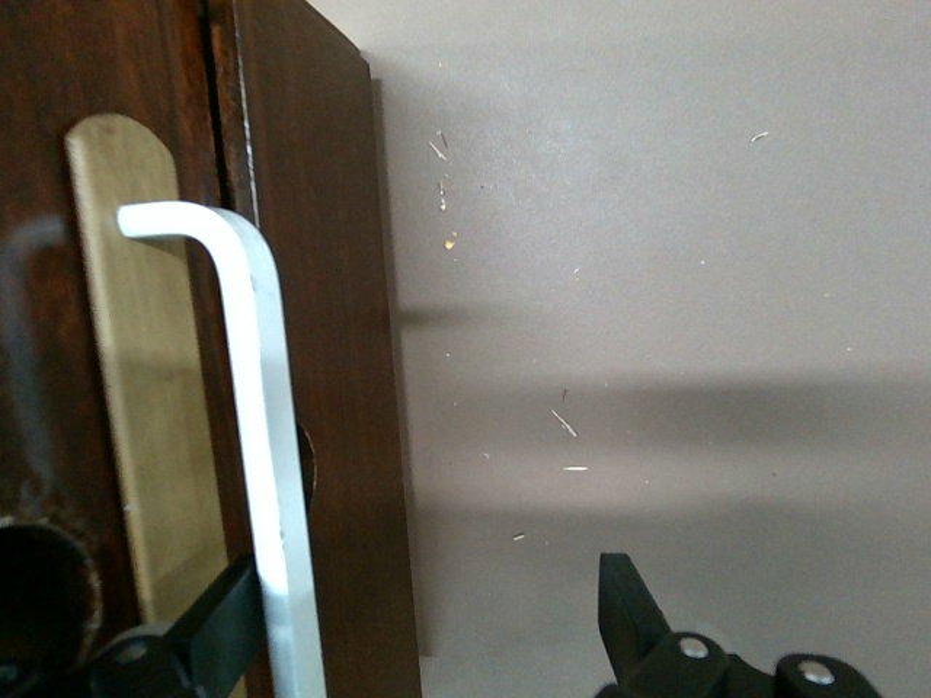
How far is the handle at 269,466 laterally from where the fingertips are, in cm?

Close to 3.5 cm left.

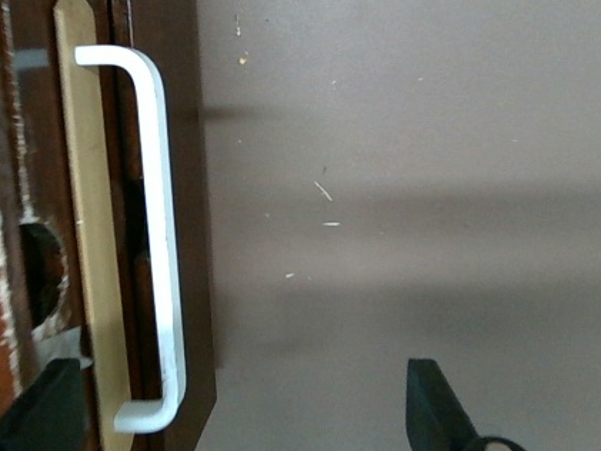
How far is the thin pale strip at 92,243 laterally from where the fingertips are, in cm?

Close to 6.4 cm left.

